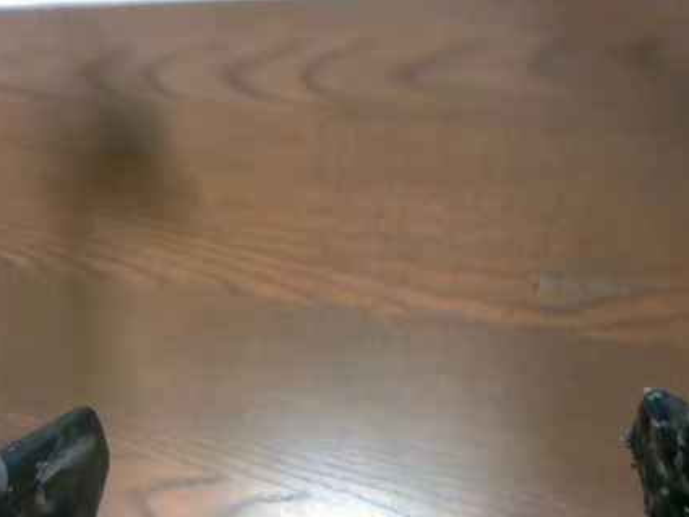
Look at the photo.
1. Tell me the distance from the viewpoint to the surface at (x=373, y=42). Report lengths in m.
0.562 metres
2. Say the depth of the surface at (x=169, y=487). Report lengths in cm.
53.1 centimetres
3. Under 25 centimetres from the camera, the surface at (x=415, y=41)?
No
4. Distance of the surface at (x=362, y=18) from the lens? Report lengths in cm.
57.1 centimetres
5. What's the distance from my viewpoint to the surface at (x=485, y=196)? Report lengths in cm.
50.0 centimetres
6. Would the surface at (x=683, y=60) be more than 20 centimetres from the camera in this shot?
Yes
